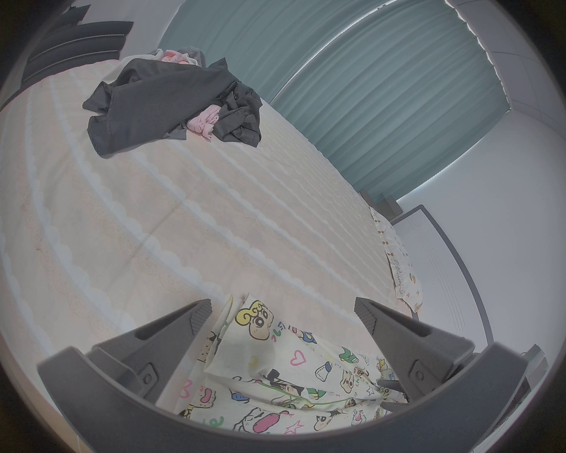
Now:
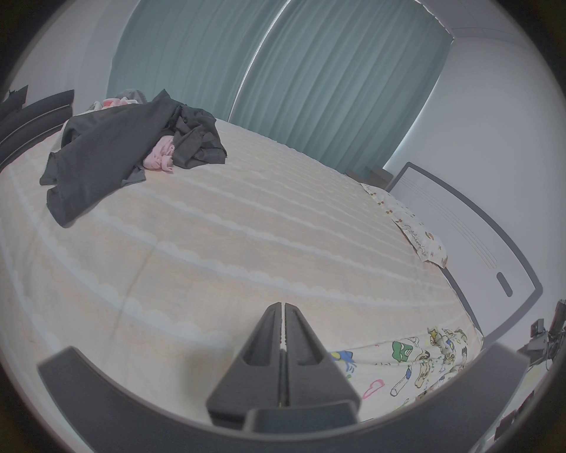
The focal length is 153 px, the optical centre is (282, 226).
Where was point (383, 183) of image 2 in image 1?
[391, 215]
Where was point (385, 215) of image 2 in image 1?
[380, 244]
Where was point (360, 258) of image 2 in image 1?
[341, 271]
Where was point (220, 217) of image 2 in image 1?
[240, 195]
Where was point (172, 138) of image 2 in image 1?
[219, 109]
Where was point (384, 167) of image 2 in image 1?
[397, 200]
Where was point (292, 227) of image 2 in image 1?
[295, 224]
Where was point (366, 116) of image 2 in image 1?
[399, 147]
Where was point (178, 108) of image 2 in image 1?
[234, 83]
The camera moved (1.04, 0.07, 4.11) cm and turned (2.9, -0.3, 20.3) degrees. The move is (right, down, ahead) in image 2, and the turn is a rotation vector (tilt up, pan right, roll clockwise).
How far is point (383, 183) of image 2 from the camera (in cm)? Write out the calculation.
In image 1: (391, 215)
Lens distortion: too large to triangulate
Depth: about 138.4 cm
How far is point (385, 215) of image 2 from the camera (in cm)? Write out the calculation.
In image 1: (380, 244)
Lens distortion: too large to triangulate
Depth: about 78.6 cm
